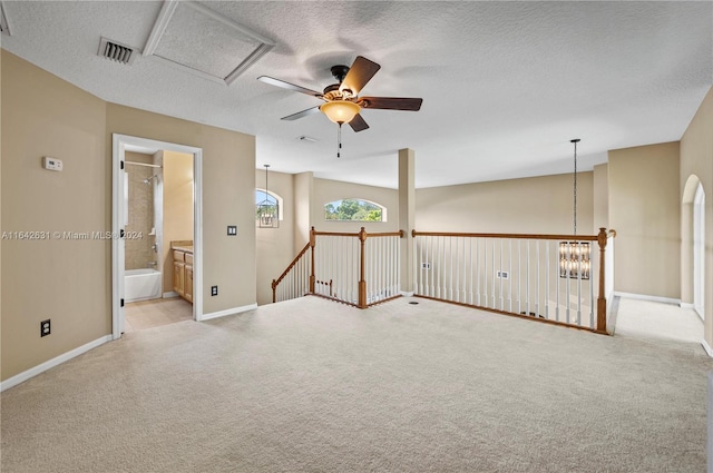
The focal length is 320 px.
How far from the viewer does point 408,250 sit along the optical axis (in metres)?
5.09

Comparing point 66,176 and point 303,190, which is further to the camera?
point 303,190

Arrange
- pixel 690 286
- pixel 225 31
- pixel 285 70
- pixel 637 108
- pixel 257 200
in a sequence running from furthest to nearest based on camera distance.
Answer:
pixel 257 200, pixel 690 286, pixel 637 108, pixel 285 70, pixel 225 31

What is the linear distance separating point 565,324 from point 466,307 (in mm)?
1177

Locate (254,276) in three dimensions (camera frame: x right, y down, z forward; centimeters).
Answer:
(-146, 57, 451)

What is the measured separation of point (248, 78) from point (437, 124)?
225 centimetres

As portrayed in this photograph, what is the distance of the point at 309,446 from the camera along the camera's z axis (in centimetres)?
165

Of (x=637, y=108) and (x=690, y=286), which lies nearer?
(x=637, y=108)

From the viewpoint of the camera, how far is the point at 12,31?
2.05m

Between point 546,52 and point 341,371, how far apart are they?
2864 mm

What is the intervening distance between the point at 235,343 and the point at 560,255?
4947 millimetres

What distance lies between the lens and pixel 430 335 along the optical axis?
3316mm

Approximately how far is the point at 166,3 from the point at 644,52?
3222 millimetres

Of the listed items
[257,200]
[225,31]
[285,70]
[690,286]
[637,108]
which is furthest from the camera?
[257,200]

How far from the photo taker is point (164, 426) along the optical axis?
1815mm

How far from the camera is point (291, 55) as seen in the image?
2.35 m

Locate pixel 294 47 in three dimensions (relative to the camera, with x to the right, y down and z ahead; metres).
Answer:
(-0.44, -1.35, 2.25)

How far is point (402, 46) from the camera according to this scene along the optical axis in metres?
2.23

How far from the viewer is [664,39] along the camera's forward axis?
7.02ft

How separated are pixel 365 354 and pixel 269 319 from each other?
160cm

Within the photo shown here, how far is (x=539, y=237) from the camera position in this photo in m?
3.91

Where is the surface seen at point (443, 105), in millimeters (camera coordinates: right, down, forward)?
(916, -1377, 3303)
